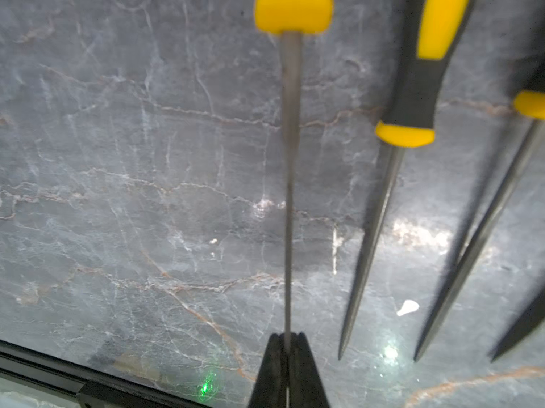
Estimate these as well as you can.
Find the distance between pixel x=134, y=194 and the grey worktop at x=109, y=211.
2.1 cm.
Give the depth of the grey worktop at x=109, y=211 relative to the camera.
(A) 26.3 cm (B) 3.3 cm (C) 6.6 cm (D) 13.2 cm
D
Based on this photo, what's the distance between pixel x=253, y=58 and pixel x=325, y=240?
(A) 12.2 cm (B) 7.3 cm
B
Who's farther from the camera here, pixel x=36, y=394 or pixel x=456, y=147?
(A) pixel x=456, y=147 (B) pixel x=36, y=394
B
What distance is there between pixel x=381, y=216 and pixel x=501, y=402?
(A) 24.0 cm (B) 12.2 cm (C) 47.1 cm
B
